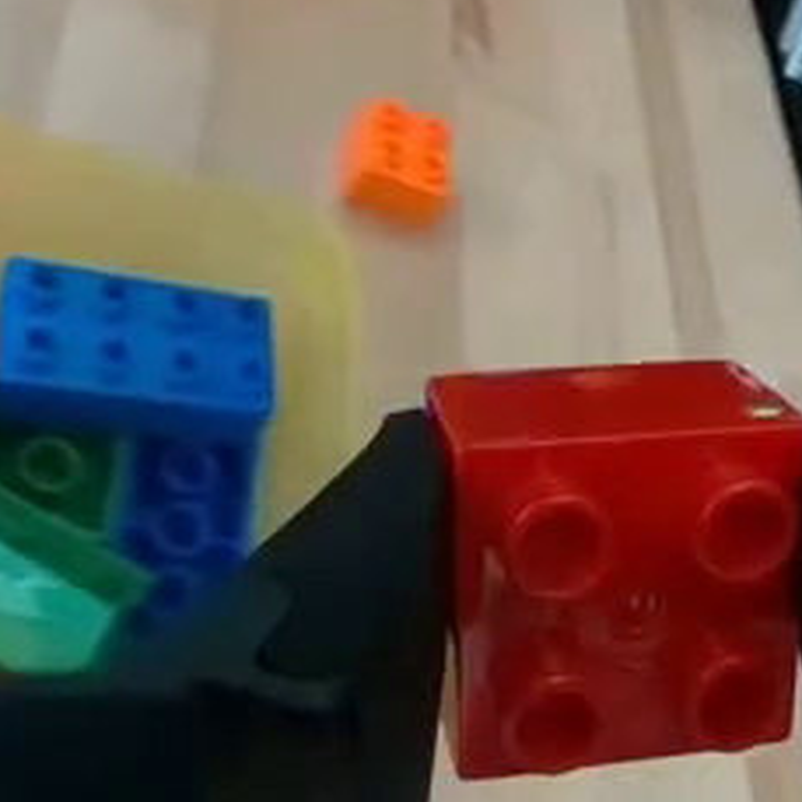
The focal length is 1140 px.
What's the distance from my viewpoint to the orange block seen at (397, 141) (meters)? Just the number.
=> 0.377
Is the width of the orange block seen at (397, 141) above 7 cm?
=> No.
